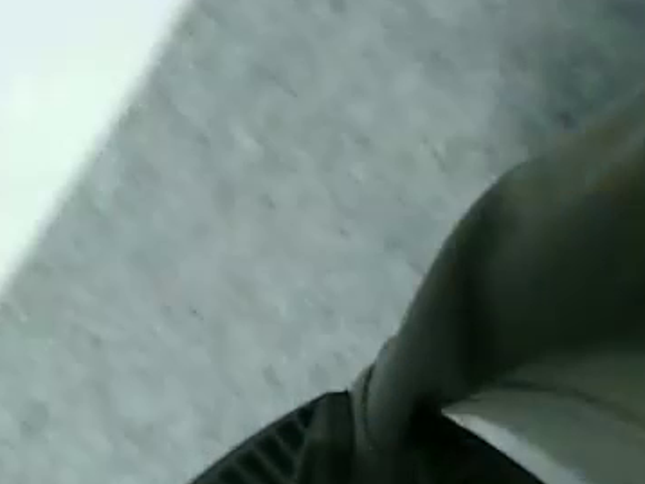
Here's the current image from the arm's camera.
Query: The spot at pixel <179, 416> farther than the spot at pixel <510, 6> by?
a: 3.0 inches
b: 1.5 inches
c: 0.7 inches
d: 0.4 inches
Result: a
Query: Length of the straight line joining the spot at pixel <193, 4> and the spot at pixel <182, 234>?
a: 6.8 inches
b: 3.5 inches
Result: b
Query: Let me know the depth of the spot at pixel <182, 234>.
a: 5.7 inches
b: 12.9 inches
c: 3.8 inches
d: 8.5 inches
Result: b
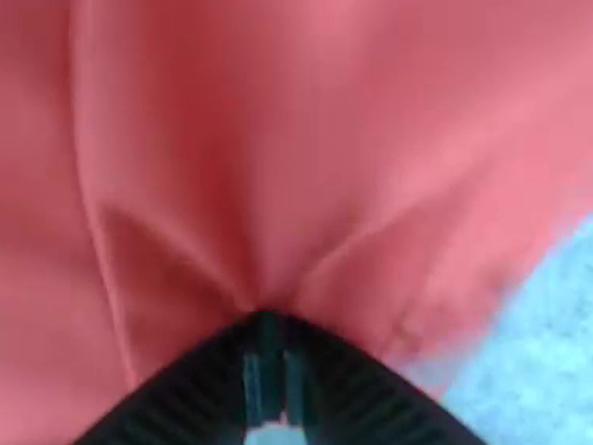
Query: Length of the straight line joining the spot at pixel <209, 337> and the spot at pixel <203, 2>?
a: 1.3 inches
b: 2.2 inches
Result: b
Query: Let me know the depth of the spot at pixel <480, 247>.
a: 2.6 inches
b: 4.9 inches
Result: b
